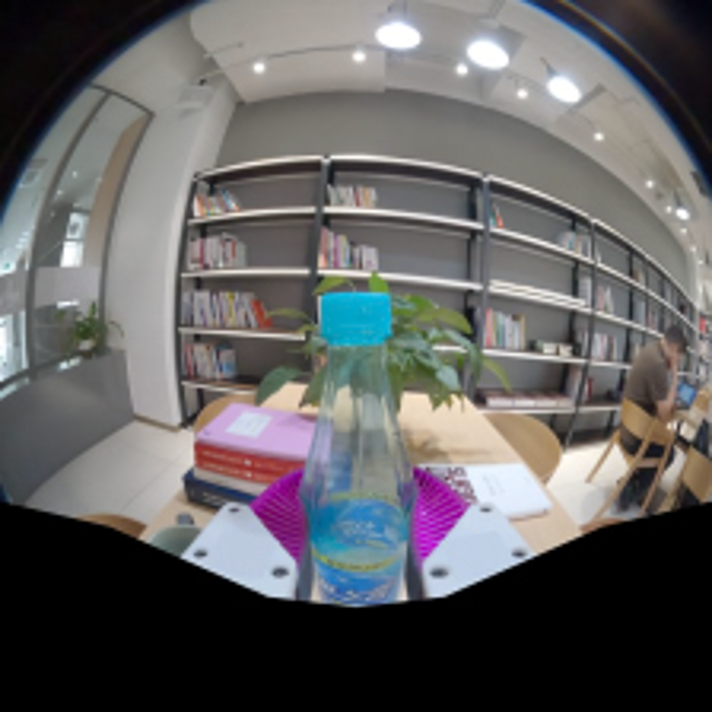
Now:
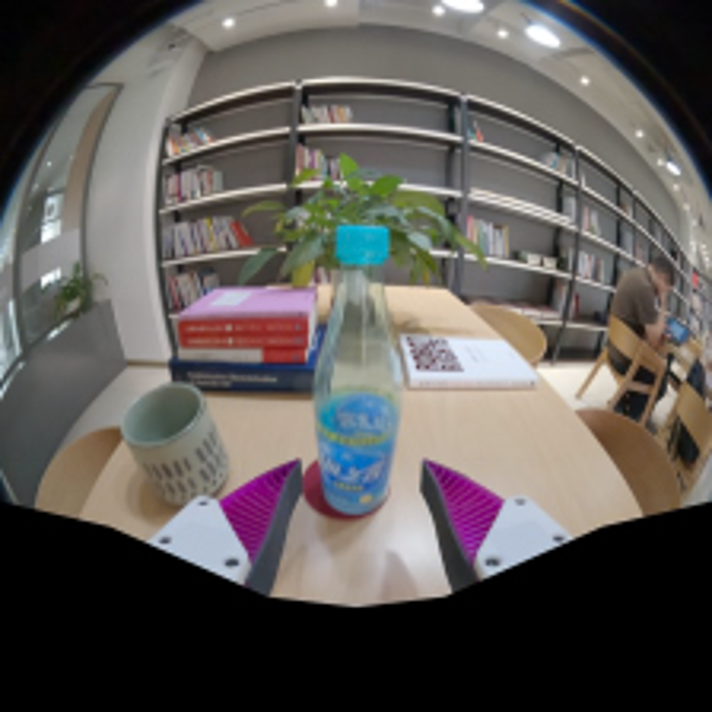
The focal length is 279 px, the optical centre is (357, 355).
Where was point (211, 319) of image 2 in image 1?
[230, 450]
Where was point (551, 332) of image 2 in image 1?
[564, 421]
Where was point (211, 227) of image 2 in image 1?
[231, 301]
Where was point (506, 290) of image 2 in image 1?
[521, 381]
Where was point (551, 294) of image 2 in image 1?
[565, 379]
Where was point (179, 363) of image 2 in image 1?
[194, 481]
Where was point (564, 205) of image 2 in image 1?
[579, 286]
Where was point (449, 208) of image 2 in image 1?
[468, 300]
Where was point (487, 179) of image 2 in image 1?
[506, 268]
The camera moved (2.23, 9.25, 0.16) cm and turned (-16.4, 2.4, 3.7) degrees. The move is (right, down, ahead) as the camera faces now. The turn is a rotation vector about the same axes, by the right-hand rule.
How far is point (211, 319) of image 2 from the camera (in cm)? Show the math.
Match in image 1: (230, 450)
Lens distortion: too large to triangulate
Estimated depth ≈ 35.2 cm
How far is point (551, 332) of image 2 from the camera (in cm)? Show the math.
Match in image 1: (564, 421)
Lens distortion: too large to triangulate
Estimated depth ≈ 218.9 cm
